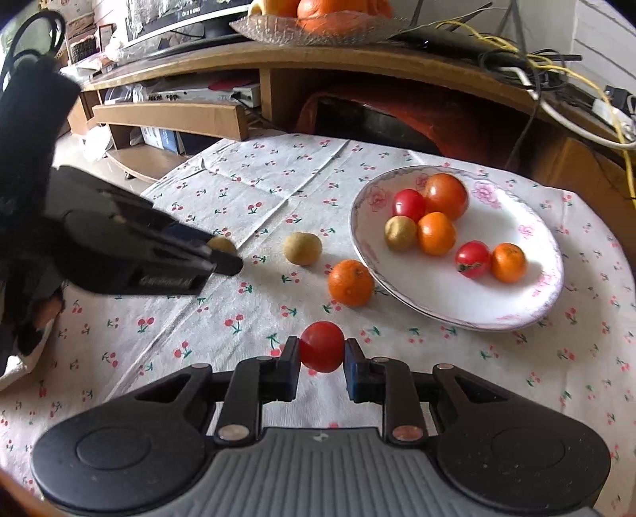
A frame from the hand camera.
Q: hey which is further back, the point at x=476, y=499 or the point at x=243, y=321
A: That would be the point at x=243, y=321.
Q: The point at x=268, y=327 vs the point at x=318, y=103: is the first one nearer the camera?
A: yes
Q: Can you measure the point at x=318, y=103 to the point at x=407, y=327?
A: approx 363 millimeters
Q: Which is farther out, the point at x=454, y=188 or the point at x=327, y=386?
A: Looks like the point at x=454, y=188.
Q: Give me the depth of the point at x=407, y=327.
A: Depth: 199 millimeters.
